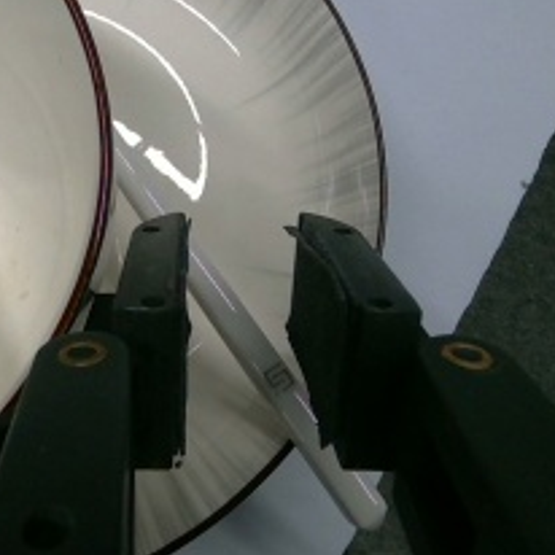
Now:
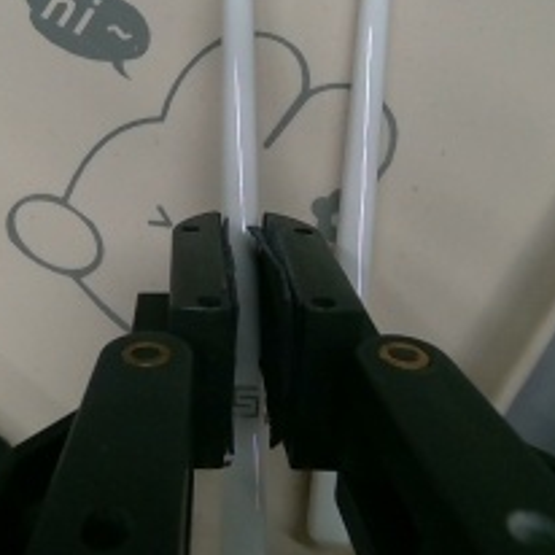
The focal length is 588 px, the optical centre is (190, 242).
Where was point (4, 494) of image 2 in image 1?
on the gripper
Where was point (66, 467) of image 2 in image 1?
on the gripper
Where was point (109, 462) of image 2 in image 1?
on the gripper
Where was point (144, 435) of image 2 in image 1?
on the gripper
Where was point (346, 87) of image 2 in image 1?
out of view
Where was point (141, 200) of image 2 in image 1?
out of view
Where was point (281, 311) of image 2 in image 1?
on the gripper
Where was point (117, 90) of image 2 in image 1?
out of view
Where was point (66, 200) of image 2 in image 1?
out of view
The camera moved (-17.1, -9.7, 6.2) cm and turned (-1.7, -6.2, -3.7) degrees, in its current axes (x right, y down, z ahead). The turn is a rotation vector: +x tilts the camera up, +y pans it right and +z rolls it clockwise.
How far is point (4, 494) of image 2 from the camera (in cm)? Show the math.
Match in image 1: it moves with the camera, so can't triangulate
Depth by eye ≈ 5.7 cm
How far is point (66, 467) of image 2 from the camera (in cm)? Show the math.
Match in image 1: it moves with the camera, so can't triangulate
Depth by eye ≈ 5.5 cm
